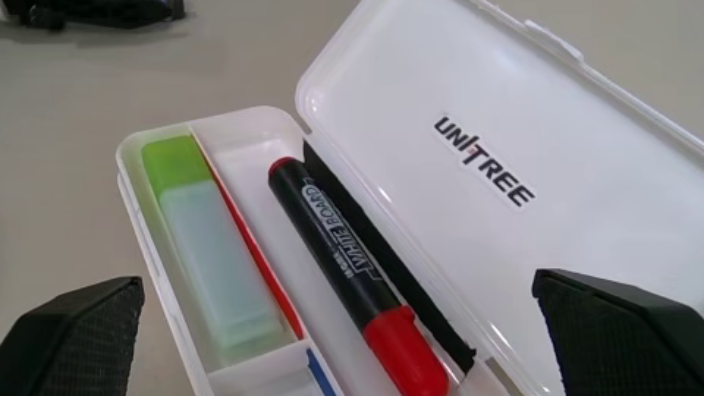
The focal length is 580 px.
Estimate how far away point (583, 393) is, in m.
0.085
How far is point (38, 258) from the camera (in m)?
0.238
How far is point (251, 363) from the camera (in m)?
0.198
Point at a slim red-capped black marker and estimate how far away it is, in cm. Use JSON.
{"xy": [360, 282], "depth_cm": 21.5}
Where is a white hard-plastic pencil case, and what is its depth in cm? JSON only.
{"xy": [449, 191], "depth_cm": 21.6}
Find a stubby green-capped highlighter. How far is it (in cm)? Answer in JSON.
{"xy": [210, 239], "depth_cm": 23.0}
